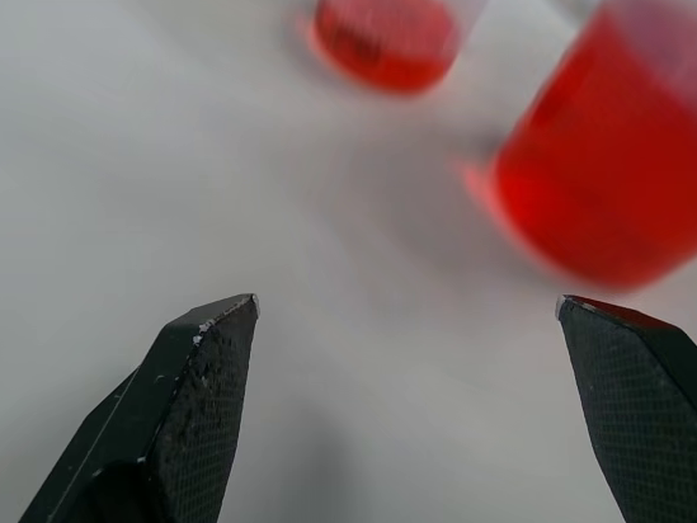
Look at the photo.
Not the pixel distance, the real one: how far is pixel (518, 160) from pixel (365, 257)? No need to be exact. Close to 7 centimeters.
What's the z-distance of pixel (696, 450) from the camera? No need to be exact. About 6 centimeters.
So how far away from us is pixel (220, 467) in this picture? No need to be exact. 8 centimeters, roughly.
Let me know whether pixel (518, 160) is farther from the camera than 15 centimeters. Yes.
